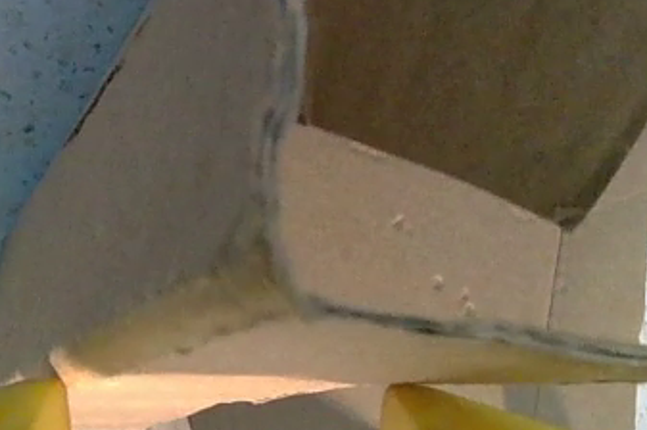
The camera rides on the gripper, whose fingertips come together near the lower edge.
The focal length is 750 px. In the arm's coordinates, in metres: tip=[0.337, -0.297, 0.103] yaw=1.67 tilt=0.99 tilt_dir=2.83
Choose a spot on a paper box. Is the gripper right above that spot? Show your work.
Paper box: at (465, 18)
Going straight down, the gripper lands at: (225, 425)
Gap right in the image ≈ 0.004 m
Gap up in the image ≈ 0.039 m
Image right, in the arm's axes = (cos(yaw), sin(yaw)) = (cos(1.67), sin(1.67)) = (-0.099, 0.995)
Image up, in the arm's axes = (-sin(yaw), cos(yaw)) = (-0.995, -0.099)
Move = gap right × image right + gap up × image up = 0.004 × (-0.099, 0.995) + 0.039 × (-0.995, -0.099) = (-0.039, 0.000) m
New position = tip + move = (0.337, -0.297) + (-0.039, 0.000) = (0.298, -0.297) m
Length of the move = √((-0.039)² + 0.000²) = 0.039 m
Lined up (within 0.02 m)? 0.039 ≥ 0.02, so no
